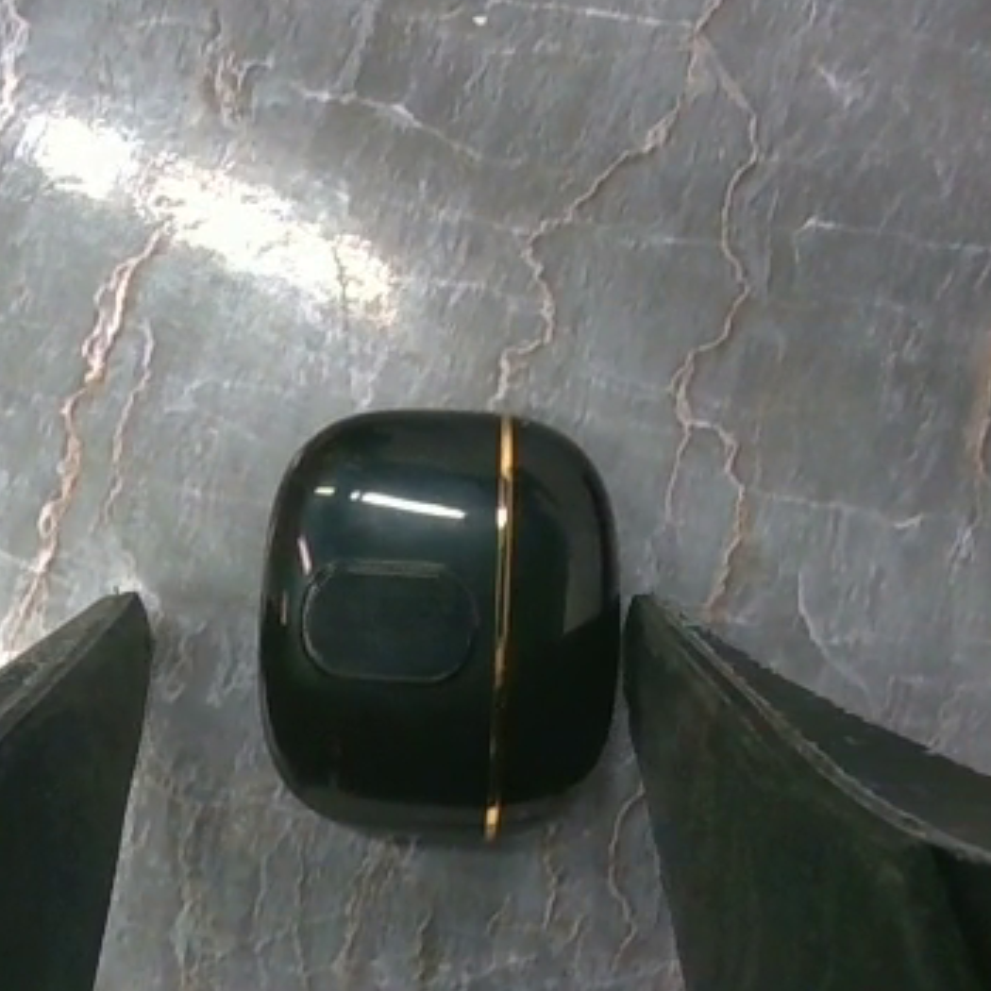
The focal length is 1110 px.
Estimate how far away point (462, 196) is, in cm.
15.8
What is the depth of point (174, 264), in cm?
15.8
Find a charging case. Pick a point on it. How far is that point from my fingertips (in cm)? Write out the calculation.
Where the fingertips would meet: pixel (385, 638), depth ≈ 14.9 cm
Charging case: pixel (437, 621), depth ≈ 13.1 cm
Forward = object depth − fingertip depth = 13.1 − 14.9 = -1.8 cm
Right of the fingertips ≈ 0.6 cm
Down from the fingertips ≈ -0.4 cm
Total distance = √(forward² + right² + down²) = √((-1.8)² + 0.6² + (-0.4)²) = 1.9 cm
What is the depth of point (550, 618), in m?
0.133
